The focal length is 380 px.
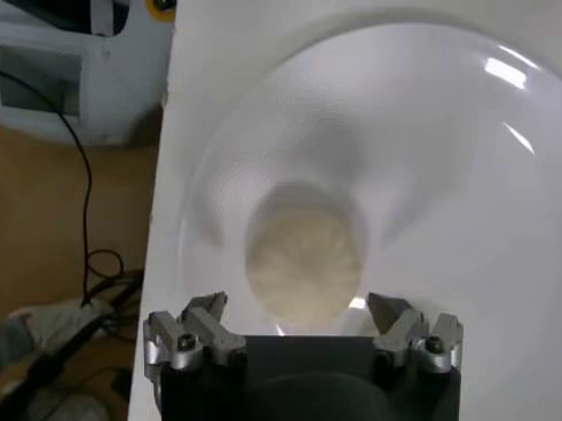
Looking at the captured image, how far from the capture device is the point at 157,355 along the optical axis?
155mm

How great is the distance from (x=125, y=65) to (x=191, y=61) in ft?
1.950

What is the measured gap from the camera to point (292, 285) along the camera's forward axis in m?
0.280

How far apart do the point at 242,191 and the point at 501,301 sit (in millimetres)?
212

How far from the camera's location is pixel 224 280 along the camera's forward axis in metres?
0.273

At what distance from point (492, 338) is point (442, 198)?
0.375ft

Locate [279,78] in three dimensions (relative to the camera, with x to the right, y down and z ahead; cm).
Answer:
(-0.1, -9.0, 25.4)

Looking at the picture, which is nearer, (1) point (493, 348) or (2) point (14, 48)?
(1) point (493, 348)

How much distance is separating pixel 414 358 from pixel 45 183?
1.091 meters

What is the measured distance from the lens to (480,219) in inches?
10.95

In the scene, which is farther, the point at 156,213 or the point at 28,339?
the point at 28,339

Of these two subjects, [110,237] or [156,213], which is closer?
[156,213]

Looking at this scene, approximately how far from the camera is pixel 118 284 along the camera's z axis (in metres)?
0.879

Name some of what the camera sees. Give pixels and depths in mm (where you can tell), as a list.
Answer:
- baozi [302, 257]: 278 mm
- black cable [87, 172]

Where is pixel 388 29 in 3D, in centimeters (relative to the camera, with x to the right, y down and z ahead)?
(7.2, -12.1, 25.0)

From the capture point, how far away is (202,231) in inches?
10.41

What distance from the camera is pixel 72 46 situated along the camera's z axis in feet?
2.488

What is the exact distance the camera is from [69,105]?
787 mm
